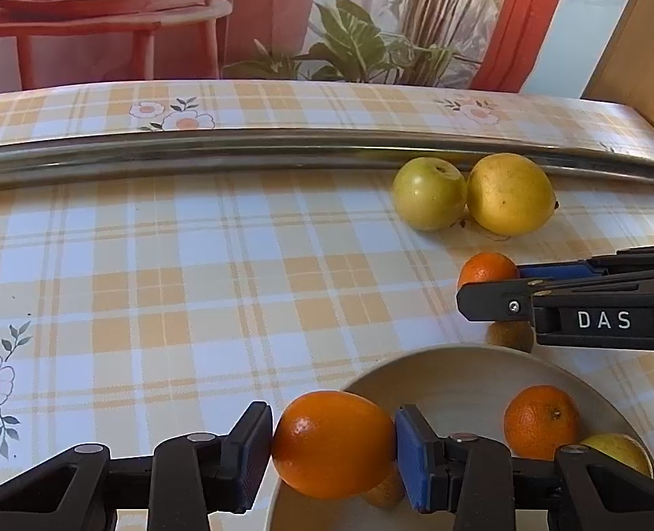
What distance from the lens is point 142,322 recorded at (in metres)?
0.232

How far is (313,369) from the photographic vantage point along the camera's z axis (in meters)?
0.234

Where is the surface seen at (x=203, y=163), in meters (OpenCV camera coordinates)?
(-0.074, -0.062, 0.299)

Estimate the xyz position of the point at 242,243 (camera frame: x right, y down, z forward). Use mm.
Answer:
(-46, -12, 278)

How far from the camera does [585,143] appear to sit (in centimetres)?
45.7

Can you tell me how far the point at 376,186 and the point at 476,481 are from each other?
0.881ft

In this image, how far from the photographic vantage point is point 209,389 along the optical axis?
217mm

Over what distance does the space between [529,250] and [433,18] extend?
1.596 ft

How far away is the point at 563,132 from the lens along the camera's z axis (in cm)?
46.2

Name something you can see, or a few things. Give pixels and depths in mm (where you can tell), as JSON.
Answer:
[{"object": "checked tablecloth", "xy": [134, 296], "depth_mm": 240}, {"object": "pale wooden bowl", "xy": [448, 361], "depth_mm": 222}, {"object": "yellow fruit", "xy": [620, 450]}, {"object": "mandarin", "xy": [541, 422], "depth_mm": 201}]

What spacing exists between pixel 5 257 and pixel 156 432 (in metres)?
0.134

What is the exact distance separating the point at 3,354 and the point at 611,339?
0.247m

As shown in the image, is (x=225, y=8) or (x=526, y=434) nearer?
(x=526, y=434)

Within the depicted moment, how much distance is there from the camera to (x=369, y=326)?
25.7cm

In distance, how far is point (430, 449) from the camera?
0.100 m

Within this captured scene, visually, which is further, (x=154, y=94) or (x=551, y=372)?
(x=154, y=94)

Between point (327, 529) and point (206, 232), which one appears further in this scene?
point (206, 232)

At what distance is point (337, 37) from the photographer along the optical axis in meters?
0.673
